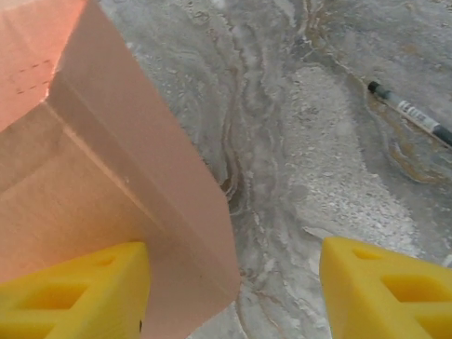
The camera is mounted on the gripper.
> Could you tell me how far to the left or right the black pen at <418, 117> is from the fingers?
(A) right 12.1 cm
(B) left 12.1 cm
A
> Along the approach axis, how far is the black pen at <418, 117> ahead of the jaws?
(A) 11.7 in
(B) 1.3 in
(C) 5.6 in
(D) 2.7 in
C
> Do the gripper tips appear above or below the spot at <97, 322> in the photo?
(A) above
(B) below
A
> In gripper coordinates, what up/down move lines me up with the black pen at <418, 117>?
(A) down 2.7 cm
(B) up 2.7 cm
A
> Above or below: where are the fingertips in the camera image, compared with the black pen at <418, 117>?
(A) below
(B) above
A
